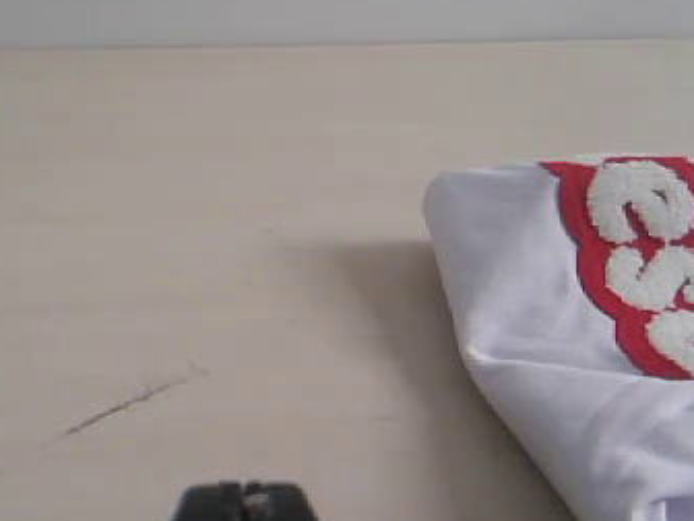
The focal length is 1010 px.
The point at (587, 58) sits 694 mm from the camera.
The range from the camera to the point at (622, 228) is 438 mm.
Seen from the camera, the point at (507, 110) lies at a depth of 620 mm.
